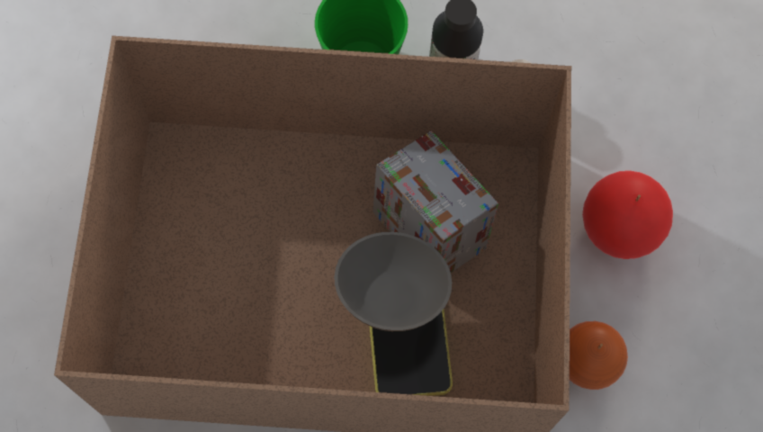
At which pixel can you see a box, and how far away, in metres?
(435, 200), 1.000 metres

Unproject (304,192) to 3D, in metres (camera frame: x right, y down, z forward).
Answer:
(-0.076, -0.024, 1.106)

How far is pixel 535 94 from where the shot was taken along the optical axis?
1017 millimetres

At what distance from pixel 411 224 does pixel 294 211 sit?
136mm

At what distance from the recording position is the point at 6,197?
1.103m

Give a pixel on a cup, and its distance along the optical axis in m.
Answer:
(362, 25), 1.143 m

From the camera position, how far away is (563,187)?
94.4 cm

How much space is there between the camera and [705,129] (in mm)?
1140

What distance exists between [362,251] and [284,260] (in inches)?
4.13

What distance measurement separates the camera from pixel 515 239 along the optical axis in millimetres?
1092

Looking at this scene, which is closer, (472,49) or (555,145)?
(555,145)

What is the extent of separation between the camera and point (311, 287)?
1.072 metres

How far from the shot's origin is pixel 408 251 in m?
1.017

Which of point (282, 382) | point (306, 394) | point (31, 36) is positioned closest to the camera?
point (306, 394)

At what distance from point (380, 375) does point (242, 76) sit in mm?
302

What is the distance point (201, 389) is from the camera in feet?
2.900

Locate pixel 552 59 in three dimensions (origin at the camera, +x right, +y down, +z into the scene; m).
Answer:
(0.177, -0.162, 1.165)

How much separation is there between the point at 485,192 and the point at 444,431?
215mm

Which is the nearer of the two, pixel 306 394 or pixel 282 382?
pixel 306 394
